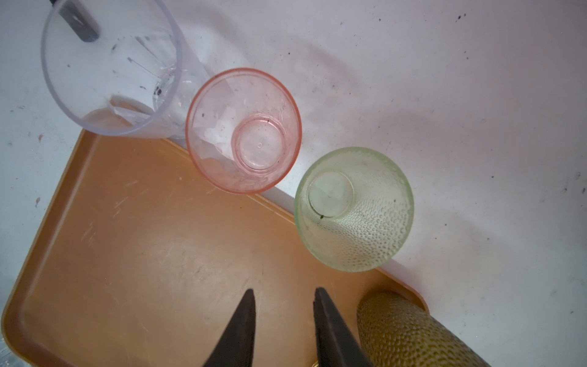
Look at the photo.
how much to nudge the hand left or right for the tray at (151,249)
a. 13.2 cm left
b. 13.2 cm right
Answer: a
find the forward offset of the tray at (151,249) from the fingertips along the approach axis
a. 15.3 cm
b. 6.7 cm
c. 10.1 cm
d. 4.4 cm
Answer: c
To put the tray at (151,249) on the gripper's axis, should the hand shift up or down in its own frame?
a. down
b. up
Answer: a
